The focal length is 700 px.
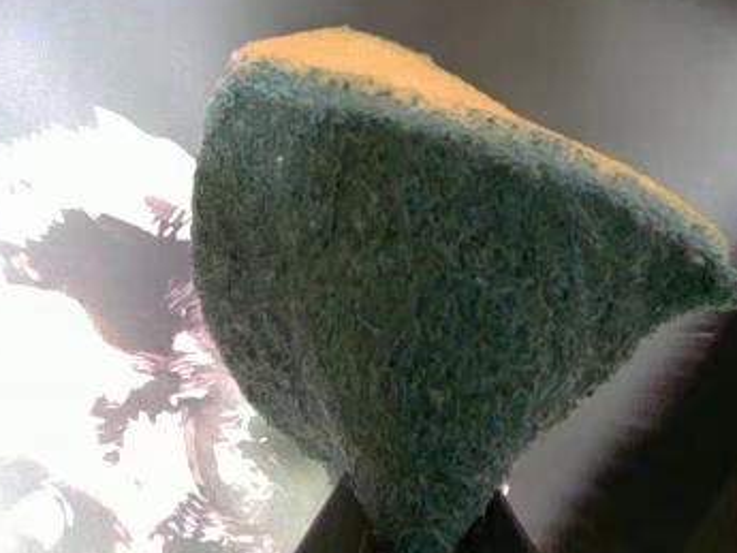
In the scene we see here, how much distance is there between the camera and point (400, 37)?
0.153 meters

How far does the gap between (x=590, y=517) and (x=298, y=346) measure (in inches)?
5.16

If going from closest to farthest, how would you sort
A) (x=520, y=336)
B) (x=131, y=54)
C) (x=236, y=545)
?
1. (x=520, y=336)
2. (x=131, y=54)
3. (x=236, y=545)

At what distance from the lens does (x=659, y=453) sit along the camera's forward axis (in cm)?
17.7

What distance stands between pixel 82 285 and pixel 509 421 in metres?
0.113

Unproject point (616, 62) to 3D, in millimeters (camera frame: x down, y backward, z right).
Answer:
(-50, -157, 58)

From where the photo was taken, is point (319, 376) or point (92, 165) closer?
point (319, 376)

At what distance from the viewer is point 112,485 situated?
16.7cm

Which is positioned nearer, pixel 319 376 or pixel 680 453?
pixel 319 376

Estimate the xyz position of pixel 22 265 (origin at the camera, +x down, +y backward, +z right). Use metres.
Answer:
(-0.002, -0.154, -0.074)

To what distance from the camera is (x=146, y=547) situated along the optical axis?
171 millimetres

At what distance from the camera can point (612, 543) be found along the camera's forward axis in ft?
0.594

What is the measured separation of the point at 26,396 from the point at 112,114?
6.6 centimetres

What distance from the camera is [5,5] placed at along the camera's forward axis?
0.144m

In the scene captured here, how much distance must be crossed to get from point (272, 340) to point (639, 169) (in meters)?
0.115

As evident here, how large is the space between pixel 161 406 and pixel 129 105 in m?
0.068

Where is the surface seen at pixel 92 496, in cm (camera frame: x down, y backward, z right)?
(5.1, -16.7, -6.4)

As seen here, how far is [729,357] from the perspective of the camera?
174 mm

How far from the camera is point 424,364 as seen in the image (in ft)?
0.240

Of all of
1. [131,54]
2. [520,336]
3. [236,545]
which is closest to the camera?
[520,336]

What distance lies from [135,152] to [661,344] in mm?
133

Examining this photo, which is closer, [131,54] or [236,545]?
[131,54]

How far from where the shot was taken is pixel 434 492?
7.5 centimetres
